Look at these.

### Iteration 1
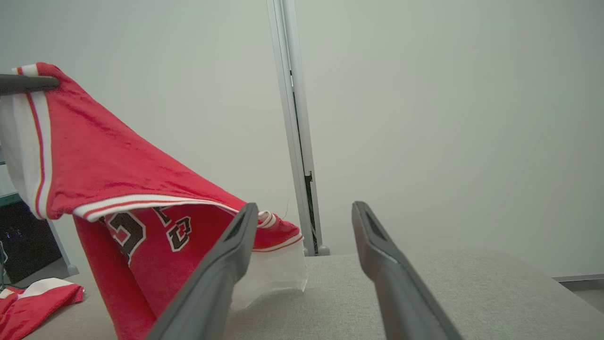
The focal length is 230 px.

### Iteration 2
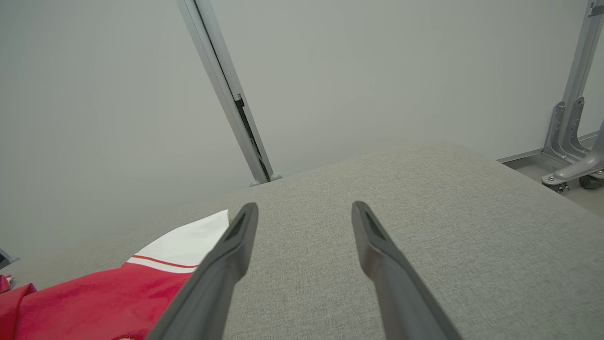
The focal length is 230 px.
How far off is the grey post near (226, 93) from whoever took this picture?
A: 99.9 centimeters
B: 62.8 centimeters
B
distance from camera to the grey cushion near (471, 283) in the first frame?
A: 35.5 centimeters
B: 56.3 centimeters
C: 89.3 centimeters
A
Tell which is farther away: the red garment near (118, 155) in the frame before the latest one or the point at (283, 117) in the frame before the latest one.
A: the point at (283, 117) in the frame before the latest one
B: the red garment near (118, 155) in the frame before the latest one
A
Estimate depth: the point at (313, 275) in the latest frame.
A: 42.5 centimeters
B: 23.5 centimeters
B
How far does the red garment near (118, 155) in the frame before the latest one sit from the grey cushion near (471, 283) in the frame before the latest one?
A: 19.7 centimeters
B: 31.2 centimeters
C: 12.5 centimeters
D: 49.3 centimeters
D
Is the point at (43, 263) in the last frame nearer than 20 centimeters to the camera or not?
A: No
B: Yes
A
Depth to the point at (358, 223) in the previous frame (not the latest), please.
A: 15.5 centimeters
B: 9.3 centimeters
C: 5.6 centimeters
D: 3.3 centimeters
B
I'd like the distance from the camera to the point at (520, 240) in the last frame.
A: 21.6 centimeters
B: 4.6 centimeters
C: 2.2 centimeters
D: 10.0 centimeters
A
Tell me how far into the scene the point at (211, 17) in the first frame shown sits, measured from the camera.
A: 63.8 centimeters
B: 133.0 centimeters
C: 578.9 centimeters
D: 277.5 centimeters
A
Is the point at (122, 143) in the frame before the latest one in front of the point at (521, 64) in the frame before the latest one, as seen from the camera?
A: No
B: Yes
B
